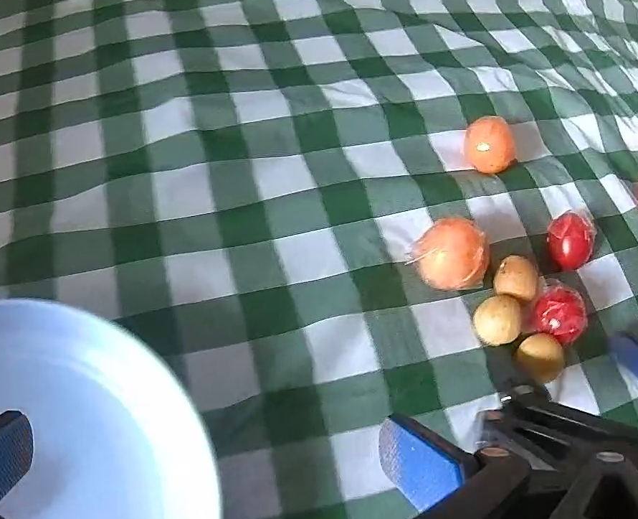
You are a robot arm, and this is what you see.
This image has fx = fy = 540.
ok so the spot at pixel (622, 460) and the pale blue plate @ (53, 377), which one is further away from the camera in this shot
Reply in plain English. The farther one is the pale blue plate @ (53, 377).
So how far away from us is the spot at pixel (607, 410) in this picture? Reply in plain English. 258 millimeters.
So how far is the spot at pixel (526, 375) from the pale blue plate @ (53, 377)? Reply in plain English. 237 millimeters
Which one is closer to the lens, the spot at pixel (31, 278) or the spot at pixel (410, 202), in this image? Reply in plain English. Closer: the spot at pixel (31, 278)
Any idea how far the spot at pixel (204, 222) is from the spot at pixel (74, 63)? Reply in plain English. It's about 183 millimeters.
